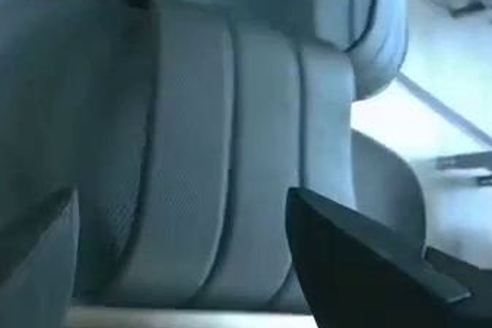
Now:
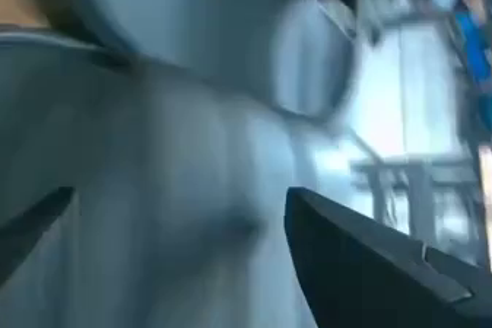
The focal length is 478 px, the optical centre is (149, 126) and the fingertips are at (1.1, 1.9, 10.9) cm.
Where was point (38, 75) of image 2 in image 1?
[78, 23]
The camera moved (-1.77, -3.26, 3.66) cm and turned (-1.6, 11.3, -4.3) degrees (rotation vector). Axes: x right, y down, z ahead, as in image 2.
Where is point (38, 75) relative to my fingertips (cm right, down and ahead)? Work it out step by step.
Same point in image 1: (78, 23)
Lens distortion: small
With the camera's turn undone = (78, 23) rotated by (1.6, -11.3, 4.3) degrees = (-14, -6)
Parallax in y = -6 - 75 = -81 px
Pixels from centre = -6 - 126 = -132 px
Depth = (focal length * move down - pixels from centre * move ahead) / parallax = (478 * (-3.26) - (-132) * 3.66) / (-81) = (-1558.28 - (-483.12)) / (-81) = -1075.16 / (-81) = 13.3 cm
Right of the camera = (x - centre x) * depth / focal length = (38 - 149) * 13.3 / 478 = -3.1 cm
Down from the camera = (y - centre y) * depth / focal length = (75 - 126) * 13.3 / 478 = -1.4 cm
From the fingertips = (right, down, depth) - fingertips = (-3.1, -1.4, 13.3) - (1.1, 1.9, 10.9) = (-4.2, -3.3, 2.4) cm
Is that point where the fingertips would close? no
